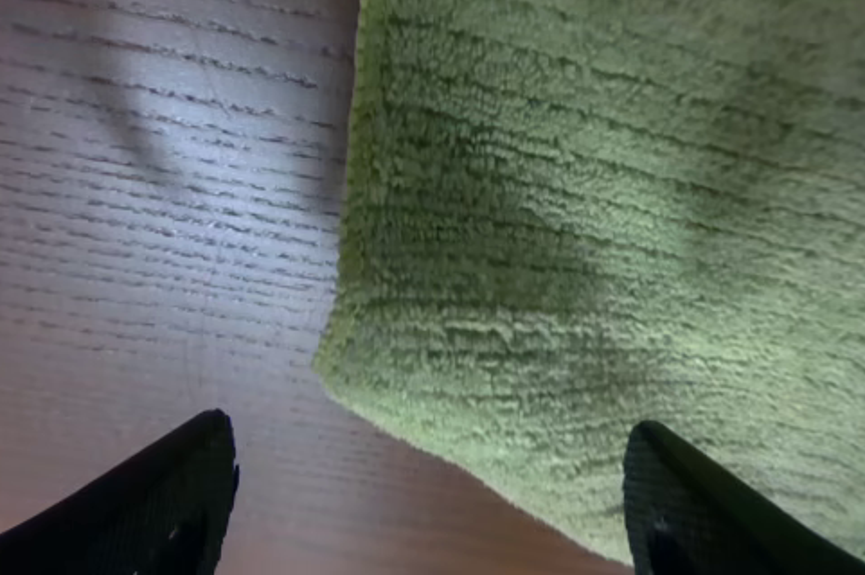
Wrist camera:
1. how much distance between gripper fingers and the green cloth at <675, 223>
Roughly 6.4 centimetres.
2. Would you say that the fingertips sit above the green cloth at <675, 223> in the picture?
No.
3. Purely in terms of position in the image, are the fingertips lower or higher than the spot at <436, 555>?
Higher.
